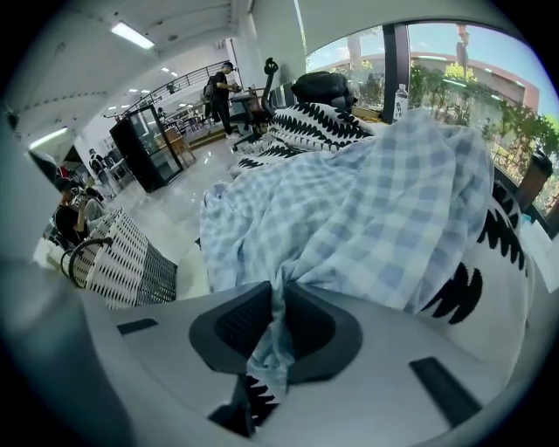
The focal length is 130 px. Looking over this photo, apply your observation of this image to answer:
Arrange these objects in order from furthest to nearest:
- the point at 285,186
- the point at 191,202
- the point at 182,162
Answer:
the point at 182,162, the point at 191,202, the point at 285,186

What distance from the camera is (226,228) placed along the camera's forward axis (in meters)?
0.183

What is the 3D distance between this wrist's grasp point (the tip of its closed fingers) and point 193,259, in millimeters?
396

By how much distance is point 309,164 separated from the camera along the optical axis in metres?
0.199

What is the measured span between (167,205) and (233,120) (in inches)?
49.96

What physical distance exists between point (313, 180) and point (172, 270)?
51.9 centimetres

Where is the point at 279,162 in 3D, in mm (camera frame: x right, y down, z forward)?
(-2, -106, 237)

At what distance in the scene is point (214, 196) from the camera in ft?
0.783

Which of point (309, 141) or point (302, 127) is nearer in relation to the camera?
point (309, 141)

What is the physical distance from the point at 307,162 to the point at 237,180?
0.438ft

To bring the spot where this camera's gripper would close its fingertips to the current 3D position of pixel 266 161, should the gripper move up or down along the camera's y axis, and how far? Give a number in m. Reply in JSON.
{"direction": "up", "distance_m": 0.183}

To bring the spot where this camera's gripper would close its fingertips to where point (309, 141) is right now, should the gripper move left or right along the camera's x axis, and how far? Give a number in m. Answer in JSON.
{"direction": "right", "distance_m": 0.075}

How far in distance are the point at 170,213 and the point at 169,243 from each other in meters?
0.369

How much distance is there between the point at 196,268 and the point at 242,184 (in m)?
0.309

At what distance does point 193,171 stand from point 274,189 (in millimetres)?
1851

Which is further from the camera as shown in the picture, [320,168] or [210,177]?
[210,177]

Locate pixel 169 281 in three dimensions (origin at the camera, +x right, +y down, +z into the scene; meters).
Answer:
(-0.349, 0.198, 0.322)

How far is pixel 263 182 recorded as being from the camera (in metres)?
0.216

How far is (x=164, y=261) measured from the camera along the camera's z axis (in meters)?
0.356

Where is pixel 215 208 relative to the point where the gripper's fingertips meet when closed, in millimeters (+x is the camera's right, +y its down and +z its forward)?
(-106, -72, 110)

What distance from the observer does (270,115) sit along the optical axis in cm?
141.7

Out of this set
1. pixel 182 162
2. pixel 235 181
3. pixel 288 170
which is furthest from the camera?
pixel 182 162

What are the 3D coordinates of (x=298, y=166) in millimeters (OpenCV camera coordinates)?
(29, -84, 201)

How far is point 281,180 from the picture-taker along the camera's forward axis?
0.199 metres

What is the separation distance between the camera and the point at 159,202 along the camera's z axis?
3.758 ft

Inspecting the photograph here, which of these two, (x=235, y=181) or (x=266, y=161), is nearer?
(x=235, y=181)

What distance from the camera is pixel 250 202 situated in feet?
0.684
